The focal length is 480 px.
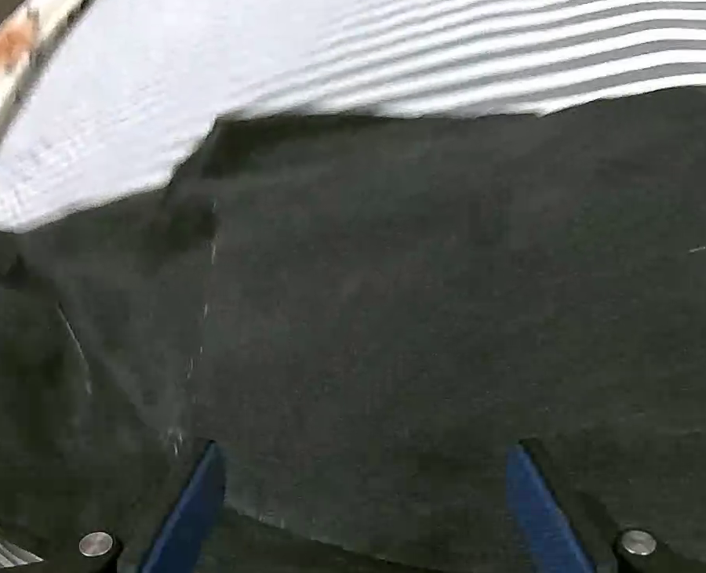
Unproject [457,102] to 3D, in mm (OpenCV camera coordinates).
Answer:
(51, -91, 221)

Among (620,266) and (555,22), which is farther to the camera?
(555,22)

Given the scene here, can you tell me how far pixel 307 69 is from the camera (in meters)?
0.281

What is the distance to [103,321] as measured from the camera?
244 millimetres

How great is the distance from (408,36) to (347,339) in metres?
0.189

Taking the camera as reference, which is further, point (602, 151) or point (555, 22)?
point (555, 22)

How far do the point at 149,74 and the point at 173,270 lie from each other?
10.21 inches

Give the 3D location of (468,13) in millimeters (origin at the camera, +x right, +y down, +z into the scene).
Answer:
(68, -165, 250)

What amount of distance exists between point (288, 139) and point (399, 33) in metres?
0.102

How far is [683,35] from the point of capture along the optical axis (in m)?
0.185

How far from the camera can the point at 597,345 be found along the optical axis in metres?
0.149

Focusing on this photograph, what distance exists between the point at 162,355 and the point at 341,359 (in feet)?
0.317

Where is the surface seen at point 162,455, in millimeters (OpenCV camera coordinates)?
(-88, 76, 200)

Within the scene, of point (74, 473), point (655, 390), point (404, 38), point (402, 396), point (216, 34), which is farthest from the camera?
point (216, 34)

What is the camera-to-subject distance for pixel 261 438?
0.611 feet

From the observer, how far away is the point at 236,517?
0.585ft

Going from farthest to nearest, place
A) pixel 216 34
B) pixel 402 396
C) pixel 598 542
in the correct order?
pixel 216 34 > pixel 402 396 > pixel 598 542

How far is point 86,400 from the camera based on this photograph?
0.743 feet

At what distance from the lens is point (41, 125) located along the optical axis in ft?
1.585

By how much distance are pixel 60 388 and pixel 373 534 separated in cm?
19.3

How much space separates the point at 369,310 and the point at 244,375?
0.061 meters

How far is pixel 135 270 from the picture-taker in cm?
25.3

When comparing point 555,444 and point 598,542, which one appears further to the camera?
point 555,444
